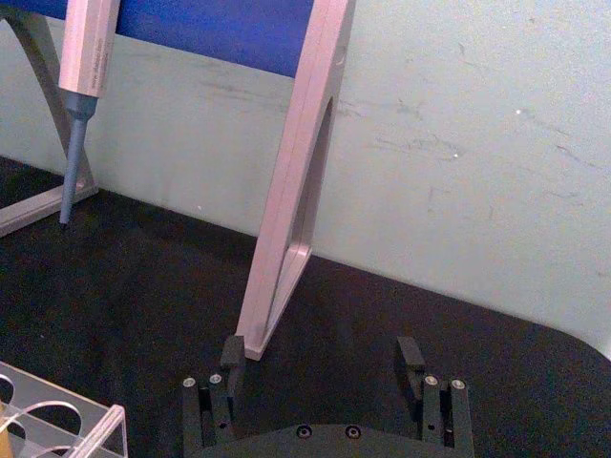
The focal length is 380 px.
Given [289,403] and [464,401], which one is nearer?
[464,401]

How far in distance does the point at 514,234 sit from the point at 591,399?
0.159 m

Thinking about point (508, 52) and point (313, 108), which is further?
point (508, 52)

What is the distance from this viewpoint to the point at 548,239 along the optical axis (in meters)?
0.376

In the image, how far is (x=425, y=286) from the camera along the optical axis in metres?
0.431

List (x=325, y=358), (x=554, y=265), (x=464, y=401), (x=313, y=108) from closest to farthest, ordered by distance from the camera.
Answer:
1. (x=464, y=401)
2. (x=313, y=108)
3. (x=325, y=358)
4. (x=554, y=265)

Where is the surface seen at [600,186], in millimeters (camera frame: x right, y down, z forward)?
(276, -40, 345)

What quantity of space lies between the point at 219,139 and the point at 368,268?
22.4 cm

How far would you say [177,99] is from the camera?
0.407 metres

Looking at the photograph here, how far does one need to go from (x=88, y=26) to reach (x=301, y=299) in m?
0.273

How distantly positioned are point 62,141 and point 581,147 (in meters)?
0.526

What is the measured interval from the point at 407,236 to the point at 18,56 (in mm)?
493

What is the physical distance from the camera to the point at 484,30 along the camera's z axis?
0.314m

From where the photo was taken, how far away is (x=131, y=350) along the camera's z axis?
283mm

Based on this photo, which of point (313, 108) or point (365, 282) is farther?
point (365, 282)

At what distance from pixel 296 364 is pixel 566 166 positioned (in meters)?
0.302

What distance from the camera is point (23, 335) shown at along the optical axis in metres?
0.276

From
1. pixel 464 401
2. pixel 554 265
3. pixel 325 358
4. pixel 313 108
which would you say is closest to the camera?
pixel 464 401

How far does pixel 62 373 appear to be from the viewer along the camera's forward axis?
25.8cm

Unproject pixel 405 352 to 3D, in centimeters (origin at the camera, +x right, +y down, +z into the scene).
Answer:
(4.1, 5.0, 15.2)

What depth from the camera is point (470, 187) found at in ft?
1.222

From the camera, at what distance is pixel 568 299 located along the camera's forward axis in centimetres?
39.7

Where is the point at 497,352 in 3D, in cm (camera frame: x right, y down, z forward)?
(18.6, 11.8, 35.6)
